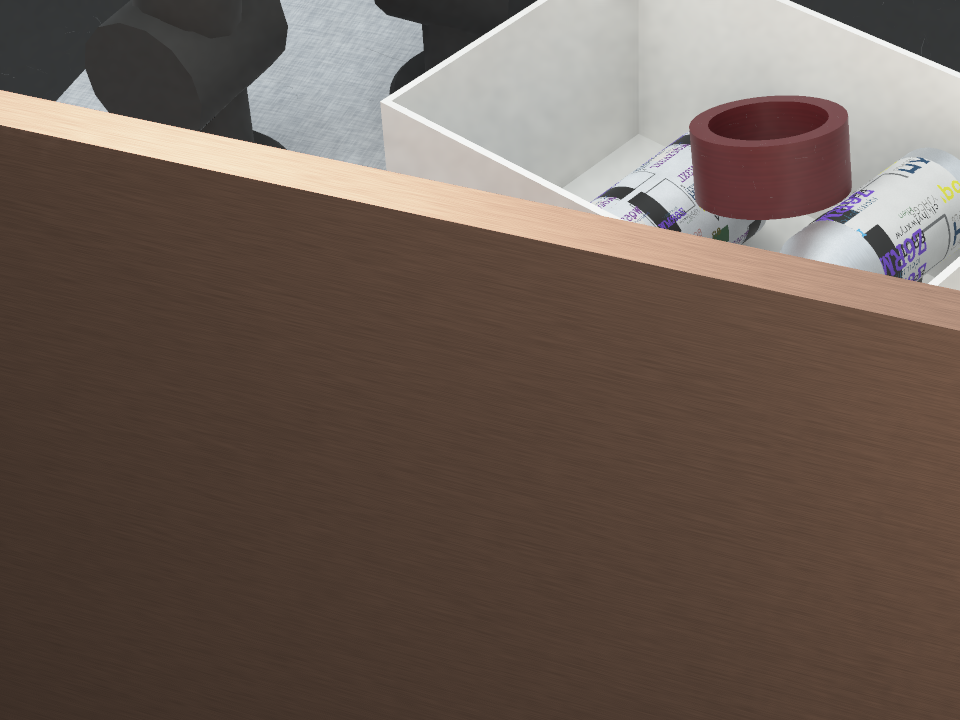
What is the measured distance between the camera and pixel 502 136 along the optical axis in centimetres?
157.4

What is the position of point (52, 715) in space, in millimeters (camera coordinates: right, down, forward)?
(-210, 175, 1109)

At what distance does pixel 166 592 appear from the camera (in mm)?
1004

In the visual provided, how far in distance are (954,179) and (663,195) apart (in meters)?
0.196

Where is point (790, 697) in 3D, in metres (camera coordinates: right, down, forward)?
(0.122, 0.133, 0.888)

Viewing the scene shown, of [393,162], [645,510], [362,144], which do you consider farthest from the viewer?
[362,144]

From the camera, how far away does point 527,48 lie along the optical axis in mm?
1550

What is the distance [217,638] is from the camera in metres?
1.012

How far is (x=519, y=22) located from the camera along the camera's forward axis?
60.25 inches

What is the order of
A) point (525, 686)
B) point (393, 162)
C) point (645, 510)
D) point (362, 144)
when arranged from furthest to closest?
point (362, 144), point (393, 162), point (525, 686), point (645, 510)

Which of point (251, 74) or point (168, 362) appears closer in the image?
point (168, 362)

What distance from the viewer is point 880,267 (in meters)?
1.370

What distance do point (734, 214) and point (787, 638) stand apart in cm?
57.9

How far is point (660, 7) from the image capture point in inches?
63.57

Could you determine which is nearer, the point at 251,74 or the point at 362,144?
the point at 251,74

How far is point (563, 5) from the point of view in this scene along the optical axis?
1.560 metres

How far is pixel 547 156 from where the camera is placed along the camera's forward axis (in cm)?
162.6

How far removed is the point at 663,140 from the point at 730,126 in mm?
230

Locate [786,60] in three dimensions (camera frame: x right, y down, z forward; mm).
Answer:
(211, -206, 1554)

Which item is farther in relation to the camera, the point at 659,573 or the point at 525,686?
the point at 525,686

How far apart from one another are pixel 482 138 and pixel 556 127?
0.272 feet

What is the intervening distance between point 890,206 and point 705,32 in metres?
0.261

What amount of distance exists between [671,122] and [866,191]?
0.289 m
